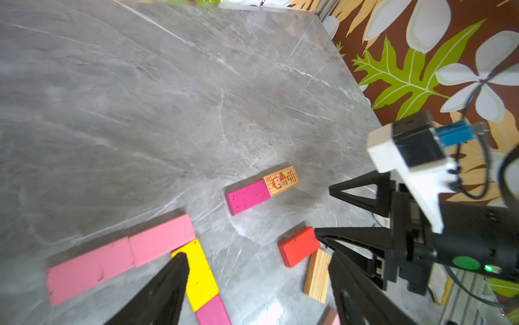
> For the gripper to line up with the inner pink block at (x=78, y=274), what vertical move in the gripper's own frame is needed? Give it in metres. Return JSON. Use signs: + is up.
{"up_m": -0.070}
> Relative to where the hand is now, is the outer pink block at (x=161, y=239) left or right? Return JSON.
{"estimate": "left"}
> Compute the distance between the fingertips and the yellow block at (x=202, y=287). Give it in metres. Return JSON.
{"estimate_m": 0.141}
